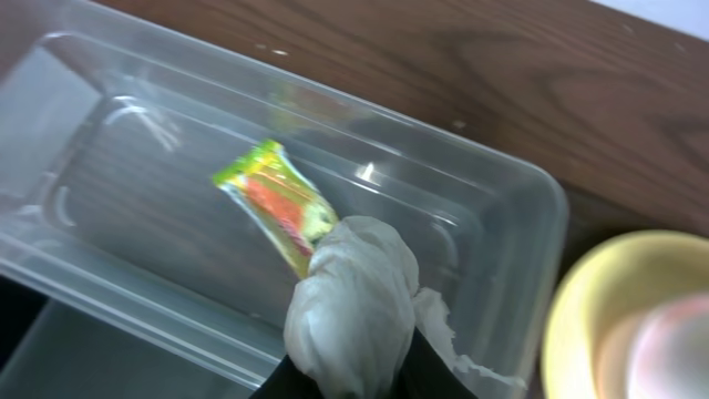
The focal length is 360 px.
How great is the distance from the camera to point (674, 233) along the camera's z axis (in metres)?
0.245

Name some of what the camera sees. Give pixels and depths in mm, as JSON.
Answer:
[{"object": "tub", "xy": [134, 166], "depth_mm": 268}, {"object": "crumpled white wrapper", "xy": [355, 299], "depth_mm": 74}, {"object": "yellow-green-orange snack wrapper", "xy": [277, 205], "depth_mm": 249}]

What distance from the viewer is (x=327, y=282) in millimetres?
76

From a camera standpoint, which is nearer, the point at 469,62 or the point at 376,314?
the point at 376,314

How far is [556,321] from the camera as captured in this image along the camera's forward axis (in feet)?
0.763

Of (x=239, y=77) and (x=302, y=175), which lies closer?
(x=239, y=77)

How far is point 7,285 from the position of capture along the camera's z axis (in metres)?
0.224

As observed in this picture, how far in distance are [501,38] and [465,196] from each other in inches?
7.03

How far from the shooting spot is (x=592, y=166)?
28.0 centimetres

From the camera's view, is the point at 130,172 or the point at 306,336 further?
the point at 130,172

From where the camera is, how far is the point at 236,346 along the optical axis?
0.771 feet

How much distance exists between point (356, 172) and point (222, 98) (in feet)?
0.345

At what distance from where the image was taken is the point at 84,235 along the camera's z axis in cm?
25.2

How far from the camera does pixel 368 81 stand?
301 mm

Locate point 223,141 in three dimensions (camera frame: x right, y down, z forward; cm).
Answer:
(-10.3, -4.5, 27.5)

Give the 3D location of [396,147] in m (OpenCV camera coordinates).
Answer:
(0.022, -0.030, 0.204)

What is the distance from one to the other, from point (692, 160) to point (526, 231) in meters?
0.214

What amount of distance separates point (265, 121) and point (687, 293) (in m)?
0.320
